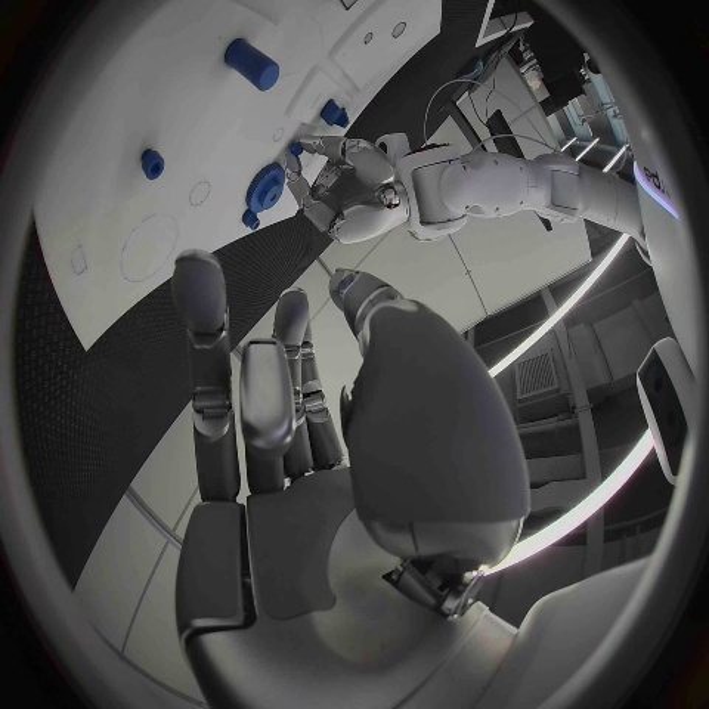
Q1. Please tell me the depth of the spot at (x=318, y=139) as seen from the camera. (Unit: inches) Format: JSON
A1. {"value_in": 7.5}

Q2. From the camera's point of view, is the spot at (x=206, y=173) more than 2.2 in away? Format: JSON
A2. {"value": true}

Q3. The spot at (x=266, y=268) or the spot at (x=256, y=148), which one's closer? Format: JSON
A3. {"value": "spot at (x=256, y=148)"}

